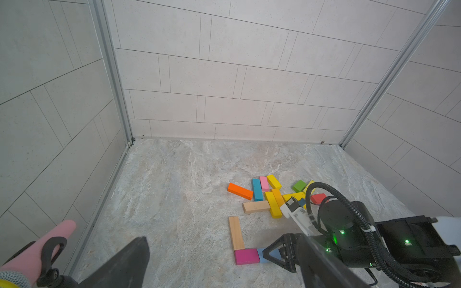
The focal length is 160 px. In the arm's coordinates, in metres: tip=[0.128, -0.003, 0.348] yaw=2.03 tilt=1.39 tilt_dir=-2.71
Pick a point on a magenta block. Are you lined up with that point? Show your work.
Magenta block: pixel (247, 256)
Spot straight below the gripper: below the image
Gap right in the image ≈ 0.108 m
Gap up in the image ≈ 0.124 m
Image right, in the arm's axes = (cos(yaw), sin(yaw)) = (cos(2.03), sin(2.03)) = (-0.443, 0.896)
Image up, in the arm's axes = (-sin(yaw), cos(yaw)) = (-0.896, -0.443)
Move = gap right · image right + gap up · image up = 0.108 · (-0.443, 0.896) + 0.124 · (-0.896, -0.443) = (-0.159, 0.042) m
New position = tip + move = (0.128, -0.003) + (-0.159, 0.042) = (-0.031, 0.039) m
Length of the move = √((-0.159)² + 0.042²) = 0.164 m
Lined up (within 0.02 m)? 0.164 ≥ 0.02, so no
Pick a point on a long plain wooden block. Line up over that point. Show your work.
Long plain wooden block: pixel (260, 206)
Spot straight below the gripper: below the image
Gap right in the image ≈ 0.167 m
Gap up in the image ≈ 0.262 m
Image right, in the arm's axes = (cos(yaw), sin(yaw)) = (cos(2.03), sin(2.03)) = (-0.443, 0.896)
Image up, in the arm's axes = (-sin(yaw), cos(yaw)) = (-0.896, -0.443)
Move = gap right · image right + gap up · image up = 0.167 · (-0.443, 0.896) + 0.262 · (-0.896, -0.443) = (-0.309, 0.034) m
New position = tip + move = (0.128, -0.003) + (-0.309, 0.034) = (-0.181, 0.031) m
Length of the move = √((-0.309)² + 0.034²) = 0.311 m
Lined up already (within 0.02 m)? 0.311 ≥ 0.02, so no
